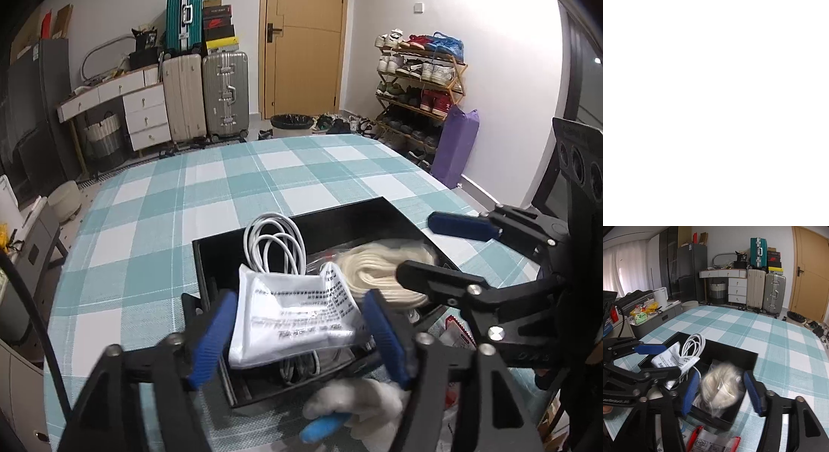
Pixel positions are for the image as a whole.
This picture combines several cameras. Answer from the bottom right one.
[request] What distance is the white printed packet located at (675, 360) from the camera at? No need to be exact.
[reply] 6in
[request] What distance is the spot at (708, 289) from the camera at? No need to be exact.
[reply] 86in
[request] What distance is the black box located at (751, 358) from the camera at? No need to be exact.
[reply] 7in
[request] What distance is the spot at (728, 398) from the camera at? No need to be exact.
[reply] 5in
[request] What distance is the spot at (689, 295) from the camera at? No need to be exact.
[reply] 88in
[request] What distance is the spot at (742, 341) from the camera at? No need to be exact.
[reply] 12in
